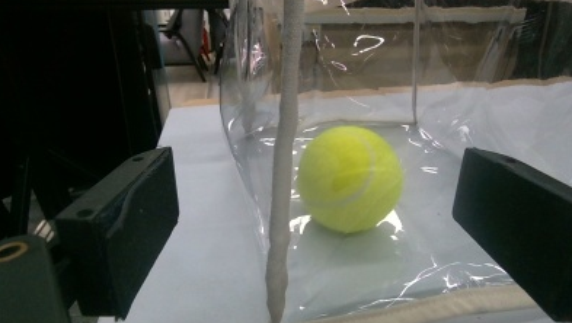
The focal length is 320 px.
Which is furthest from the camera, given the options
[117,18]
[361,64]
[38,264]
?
[117,18]

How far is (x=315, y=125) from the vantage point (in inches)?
14.81

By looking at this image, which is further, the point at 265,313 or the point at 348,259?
the point at 348,259

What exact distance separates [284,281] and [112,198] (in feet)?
0.28

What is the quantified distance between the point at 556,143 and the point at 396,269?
0.29m

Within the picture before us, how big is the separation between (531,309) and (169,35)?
2.95m

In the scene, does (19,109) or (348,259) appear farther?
(19,109)

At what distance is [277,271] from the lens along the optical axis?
5.01 inches

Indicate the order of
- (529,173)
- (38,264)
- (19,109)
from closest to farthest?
(38,264), (529,173), (19,109)

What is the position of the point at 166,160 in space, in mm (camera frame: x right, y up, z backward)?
(-34, 0, -88)

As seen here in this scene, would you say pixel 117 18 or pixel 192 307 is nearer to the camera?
pixel 192 307

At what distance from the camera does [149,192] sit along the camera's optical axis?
7.8 centimetres

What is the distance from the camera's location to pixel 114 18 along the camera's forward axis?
1.03 m

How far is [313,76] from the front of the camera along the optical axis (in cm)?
41.7

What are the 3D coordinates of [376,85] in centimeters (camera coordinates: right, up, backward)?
(12.4, 10.5, -43.4)

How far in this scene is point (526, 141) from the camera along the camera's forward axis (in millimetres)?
349

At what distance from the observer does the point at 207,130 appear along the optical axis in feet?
1.21

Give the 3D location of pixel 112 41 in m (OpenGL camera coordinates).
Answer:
(-0.584, 0.404, -1.045)

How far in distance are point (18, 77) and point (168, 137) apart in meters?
0.74

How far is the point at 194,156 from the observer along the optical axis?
1.027 ft

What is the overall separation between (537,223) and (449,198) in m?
0.20

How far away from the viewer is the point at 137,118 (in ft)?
3.90

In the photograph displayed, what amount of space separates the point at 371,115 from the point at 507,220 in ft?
1.12
